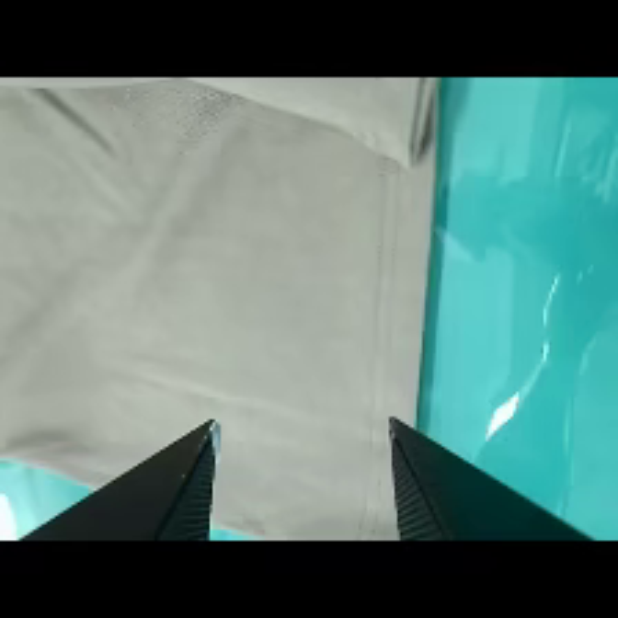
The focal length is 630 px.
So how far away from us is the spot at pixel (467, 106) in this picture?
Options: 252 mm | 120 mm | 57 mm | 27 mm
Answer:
252 mm
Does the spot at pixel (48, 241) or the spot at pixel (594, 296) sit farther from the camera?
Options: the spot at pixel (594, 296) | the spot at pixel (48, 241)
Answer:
the spot at pixel (48, 241)
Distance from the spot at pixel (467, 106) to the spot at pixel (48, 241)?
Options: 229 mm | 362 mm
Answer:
229 mm
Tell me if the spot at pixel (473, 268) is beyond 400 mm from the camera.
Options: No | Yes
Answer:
No
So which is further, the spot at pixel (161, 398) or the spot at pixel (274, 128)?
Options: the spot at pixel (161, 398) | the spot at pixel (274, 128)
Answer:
the spot at pixel (161, 398)
